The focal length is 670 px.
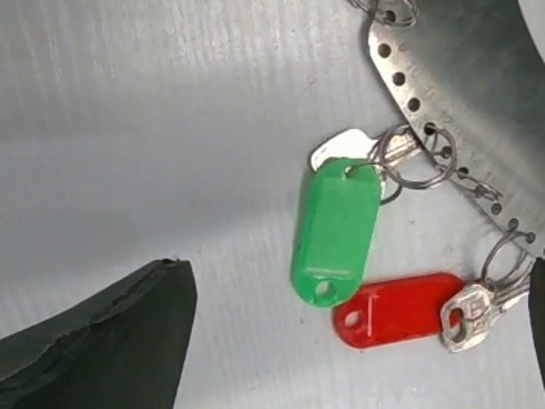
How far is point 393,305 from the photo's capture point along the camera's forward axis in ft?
0.720

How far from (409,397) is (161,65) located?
14.0 cm

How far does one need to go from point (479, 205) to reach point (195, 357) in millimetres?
105

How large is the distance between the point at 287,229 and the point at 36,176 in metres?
0.071

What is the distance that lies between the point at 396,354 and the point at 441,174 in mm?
64

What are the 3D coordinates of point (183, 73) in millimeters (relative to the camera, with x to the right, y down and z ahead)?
(-24, -36, 187)

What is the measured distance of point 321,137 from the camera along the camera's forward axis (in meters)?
0.202

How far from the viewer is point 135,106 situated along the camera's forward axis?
0.186m

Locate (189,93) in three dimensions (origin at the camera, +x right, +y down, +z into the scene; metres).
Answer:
(-0.022, -0.031, 0.189)

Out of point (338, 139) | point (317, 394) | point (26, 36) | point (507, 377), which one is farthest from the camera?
point (507, 377)

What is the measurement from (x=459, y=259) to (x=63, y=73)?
137 mm

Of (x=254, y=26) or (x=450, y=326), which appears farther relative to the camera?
(x=450, y=326)

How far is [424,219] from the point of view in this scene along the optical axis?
21.7 centimetres

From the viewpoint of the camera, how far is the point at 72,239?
0.625ft

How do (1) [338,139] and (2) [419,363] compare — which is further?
(2) [419,363]

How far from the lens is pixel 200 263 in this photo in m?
0.202

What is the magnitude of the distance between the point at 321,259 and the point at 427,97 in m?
0.060

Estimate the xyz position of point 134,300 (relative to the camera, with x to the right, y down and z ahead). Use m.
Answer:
(-0.023, 0.016, 0.119)

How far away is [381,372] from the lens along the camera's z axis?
228mm

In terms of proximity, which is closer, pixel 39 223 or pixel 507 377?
pixel 39 223

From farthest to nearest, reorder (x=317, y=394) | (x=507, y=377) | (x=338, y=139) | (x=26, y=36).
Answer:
(x=507, y=377), (x=317, y=394), (x=338, y=139), (x=26, y=36)

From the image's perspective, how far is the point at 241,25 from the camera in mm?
188

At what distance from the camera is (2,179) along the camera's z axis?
183 millimetres
